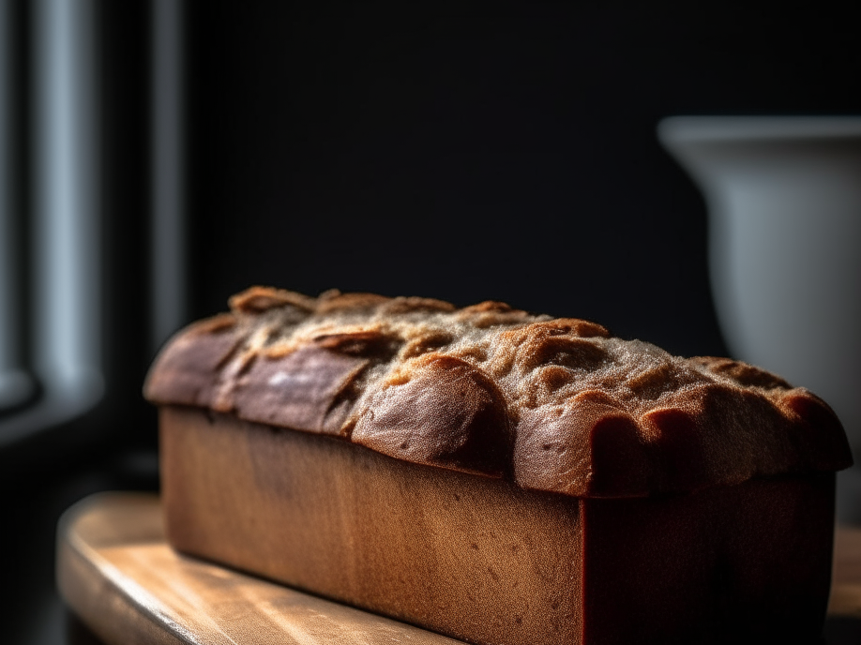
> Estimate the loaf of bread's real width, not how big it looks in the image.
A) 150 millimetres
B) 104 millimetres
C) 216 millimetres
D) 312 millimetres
B) 104 millimetres
